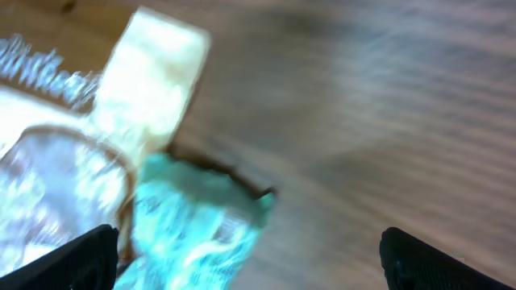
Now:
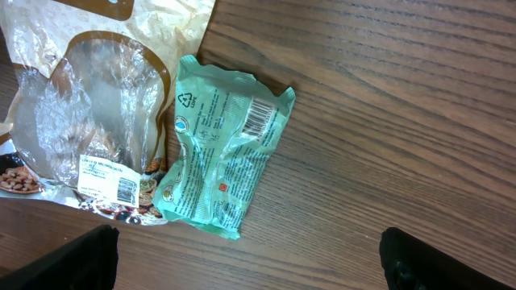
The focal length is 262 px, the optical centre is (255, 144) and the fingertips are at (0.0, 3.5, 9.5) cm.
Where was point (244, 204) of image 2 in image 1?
out of view
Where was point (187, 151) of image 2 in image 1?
[145, 261]
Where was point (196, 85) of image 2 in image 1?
[159, 191]
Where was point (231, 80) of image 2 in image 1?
[202, 183]
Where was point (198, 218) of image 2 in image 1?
out of view
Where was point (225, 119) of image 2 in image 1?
[190, 229]
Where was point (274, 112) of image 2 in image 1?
[249, 221]
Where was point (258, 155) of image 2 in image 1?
[227, 267]
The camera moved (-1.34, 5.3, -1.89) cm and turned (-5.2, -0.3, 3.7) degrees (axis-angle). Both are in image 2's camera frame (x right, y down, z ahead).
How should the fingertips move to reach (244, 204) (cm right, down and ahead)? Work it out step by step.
Same point in image 1: out of view, so can't triangulate
Depth ≈ 19.2 cm
Right of the camera = (x − centre x) × depth / focal length = (244 − 255) × 19.2 / 262 = -0.8 cm
Down from the camera = (y − centre y) × depth / focal length = (204 − 144) × 19.2 / 262 = 4.4 cm
Offset = (right, down, depth) − fingertips = (-0.8, 4.4, 19.2) − (0.0, 3.5, 9.5) = (-0.8, 0.9, 9.7) cm
Between the fingers? no
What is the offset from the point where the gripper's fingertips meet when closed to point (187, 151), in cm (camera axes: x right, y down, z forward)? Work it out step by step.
Same point in image 1: (145, 261)
Lens distortion: small
With the camera's turn undone = (145, 261) rotated by (5.2, 0.3, -3.7) degrees = (157, 240)
Parallax in y = 240 − 151 = 89 px
Pixels from centre = 240 − 144 = 96 px
Depth = (focal length × move down − pixels from centre × move ahead) / parallax = (262 × 5.3 − 96 × (-1.89)) / 89 = (1388.6 − (-181.44)) / 89 = 1570.04 / 89 = 17.6 cm
Right of the camera = (x − centre x) × depth / focal length = (187 − 255) × 17.6 / 262 = -4.6 cm
Down from the camera = (y − centre y) × depth / focal length = (151 − 144) × 17.6 / 262 = 0.5 cm
Offset = (right, down, depth) − fingertips = (-4.6, 0.5, 17.6) − (0.0, 3.5, 9.5) = (-4.6, -3.0, 8.1) cm
Between the fingers? no
